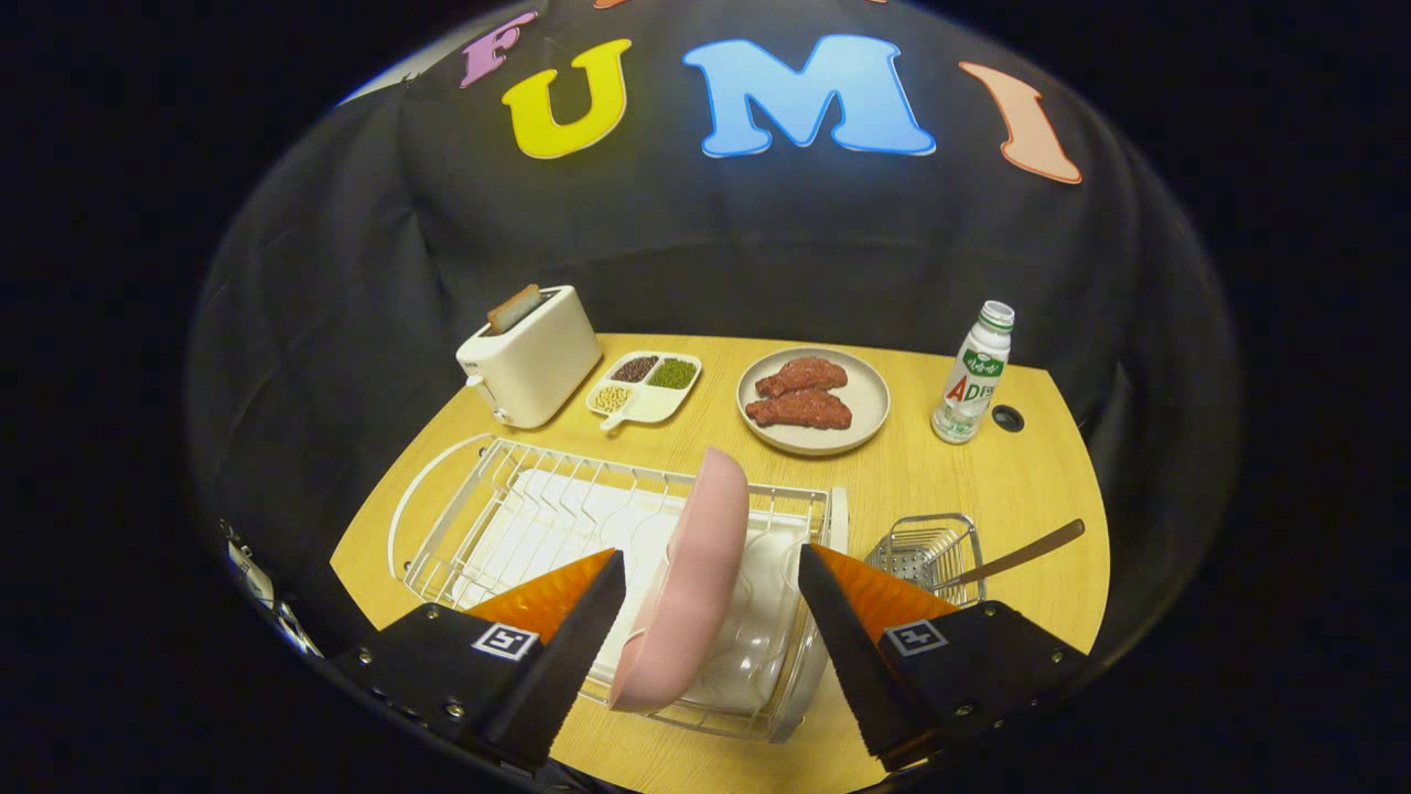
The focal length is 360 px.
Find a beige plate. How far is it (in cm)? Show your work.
Location: (850, 371)
Opposite edges: (738, 400), (889, 400)
Span in pixels = 889 - 738 = 151 px
Actual span ~ 20.2 cm
Distance from the camera = focal length * actual span / span in pixels = 360 * 20.2 / 151 = 48.2 cm
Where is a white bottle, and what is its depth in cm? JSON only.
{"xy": [972, 375], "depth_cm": 30.7}
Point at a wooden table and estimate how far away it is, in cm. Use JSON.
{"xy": [992, 486], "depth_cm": 31.5}
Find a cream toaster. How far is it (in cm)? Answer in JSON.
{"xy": [535, 358], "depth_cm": 46.5}
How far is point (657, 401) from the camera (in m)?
0.50
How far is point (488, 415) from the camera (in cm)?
55.8
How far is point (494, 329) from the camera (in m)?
0.45
